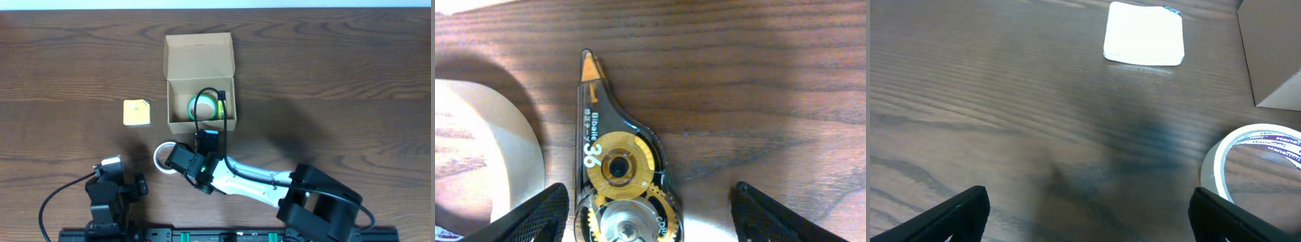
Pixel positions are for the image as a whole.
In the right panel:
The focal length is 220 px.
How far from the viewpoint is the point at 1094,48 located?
9.45 inches

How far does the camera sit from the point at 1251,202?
0.161 metres

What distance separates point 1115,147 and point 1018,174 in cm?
8.5

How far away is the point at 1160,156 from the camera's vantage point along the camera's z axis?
181 millimetres

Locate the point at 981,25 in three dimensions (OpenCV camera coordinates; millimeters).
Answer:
(-131, -119, 267)

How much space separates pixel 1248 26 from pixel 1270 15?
1.33 inches

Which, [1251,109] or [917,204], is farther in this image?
[1251,109]

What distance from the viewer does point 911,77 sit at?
234 millimetres

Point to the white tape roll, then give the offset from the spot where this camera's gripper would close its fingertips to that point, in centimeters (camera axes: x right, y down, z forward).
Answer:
(1251, 158), offset (13.4, -0.4, 8.1)

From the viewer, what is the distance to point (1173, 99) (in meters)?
0.205

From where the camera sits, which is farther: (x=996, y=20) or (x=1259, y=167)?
(x=996, y=20)

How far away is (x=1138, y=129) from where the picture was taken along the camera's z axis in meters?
0.193

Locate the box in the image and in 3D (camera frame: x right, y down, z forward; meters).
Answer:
[1274,54], at (0.154, -0.055, 0.179)

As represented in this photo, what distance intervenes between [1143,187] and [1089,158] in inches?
1.90

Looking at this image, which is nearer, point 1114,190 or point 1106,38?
point 1114,190

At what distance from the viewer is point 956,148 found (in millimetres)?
193

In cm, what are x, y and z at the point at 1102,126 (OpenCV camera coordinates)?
(1.4, 0.5, 19.6)

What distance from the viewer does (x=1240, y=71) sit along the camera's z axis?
0.216 meters

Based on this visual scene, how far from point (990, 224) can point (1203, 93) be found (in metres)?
0.216
